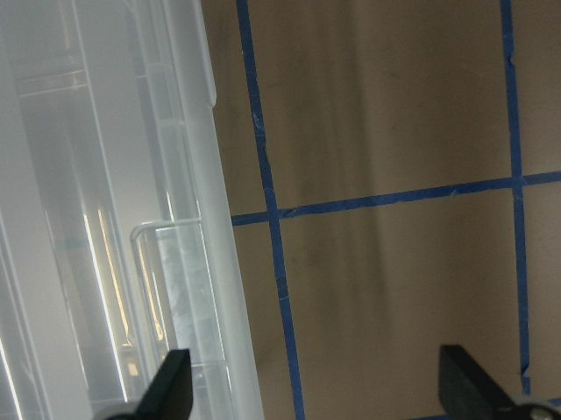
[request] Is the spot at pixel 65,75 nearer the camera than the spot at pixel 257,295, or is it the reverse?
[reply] The spot at pixel 65,75
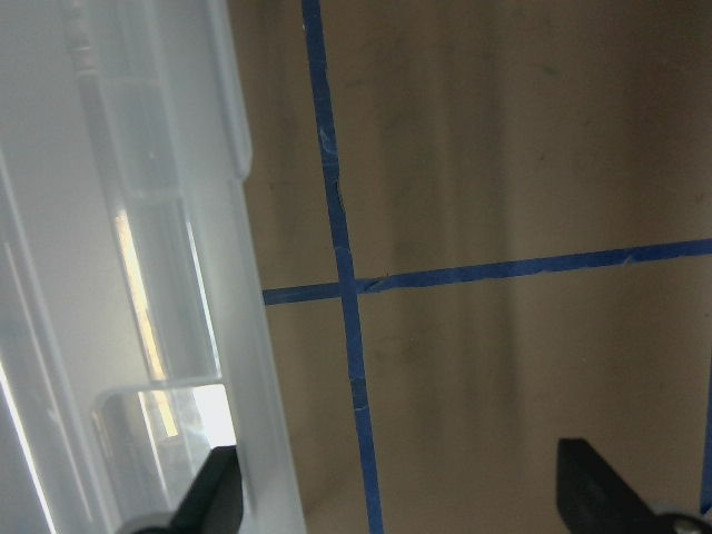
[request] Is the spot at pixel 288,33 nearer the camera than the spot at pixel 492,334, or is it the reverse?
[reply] The spot at pixel 288,33
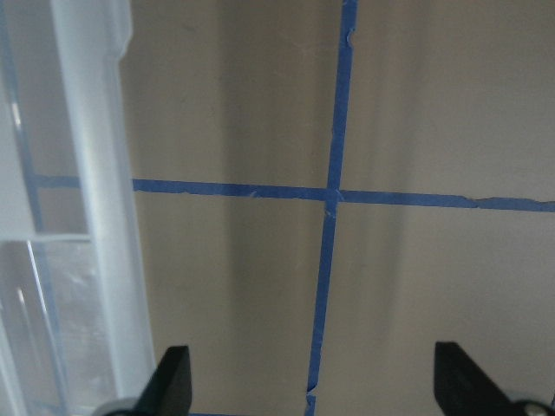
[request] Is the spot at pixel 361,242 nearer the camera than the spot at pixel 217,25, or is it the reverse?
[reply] The spot at pixel 217,25
